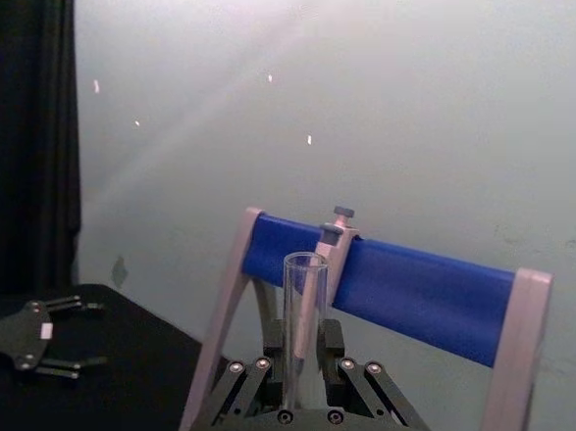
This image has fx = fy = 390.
- camera depth of pixel (257, 218) (centimeters): 43.1
- camera depth of the test tube at (305, 316) (centimeters): 14.2
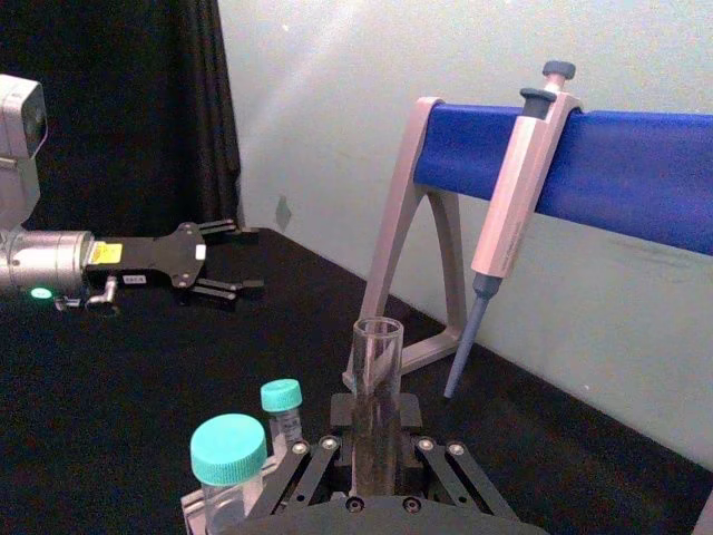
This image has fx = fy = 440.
- camera depth of the test tube at (378, 369) (centimeters): 13.9
- camera depth of pixel (334, 134) (centimeters): 67.3
